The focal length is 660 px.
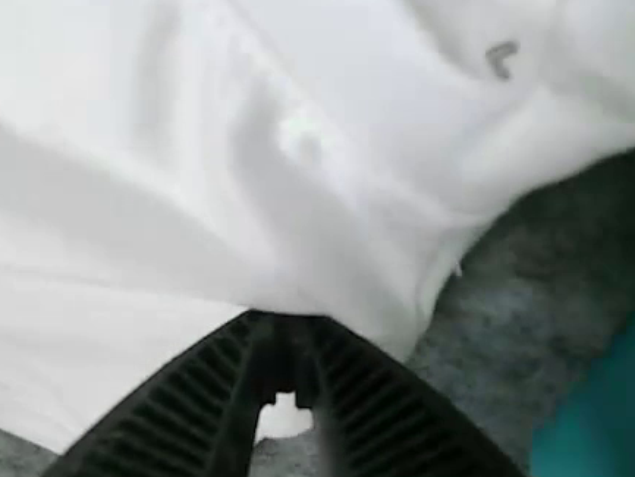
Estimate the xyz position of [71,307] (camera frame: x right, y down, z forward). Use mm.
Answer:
(-53, 15, 147)

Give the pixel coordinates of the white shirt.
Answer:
[169,137]

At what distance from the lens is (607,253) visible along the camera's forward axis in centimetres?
11.8

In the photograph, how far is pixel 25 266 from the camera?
0.465ft

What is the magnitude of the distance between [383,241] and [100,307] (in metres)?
0.066

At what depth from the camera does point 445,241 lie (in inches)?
4.49

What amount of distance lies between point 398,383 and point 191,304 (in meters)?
0.051

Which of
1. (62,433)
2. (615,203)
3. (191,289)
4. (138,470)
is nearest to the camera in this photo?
(138,470)

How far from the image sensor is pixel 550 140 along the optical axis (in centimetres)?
9.7

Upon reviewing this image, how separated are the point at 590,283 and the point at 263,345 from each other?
0.201 ft

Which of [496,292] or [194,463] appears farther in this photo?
[496,292]

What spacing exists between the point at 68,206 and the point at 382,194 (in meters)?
0.063

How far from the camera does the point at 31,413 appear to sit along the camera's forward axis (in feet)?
0.575

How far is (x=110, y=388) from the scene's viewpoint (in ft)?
0.517

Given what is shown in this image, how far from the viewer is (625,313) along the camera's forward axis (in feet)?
0.410

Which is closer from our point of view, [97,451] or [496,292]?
[97,451]

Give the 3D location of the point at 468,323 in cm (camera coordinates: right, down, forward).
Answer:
(3.1, 1.7, 13.5)

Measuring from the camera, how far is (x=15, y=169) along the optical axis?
13.0 centimetres
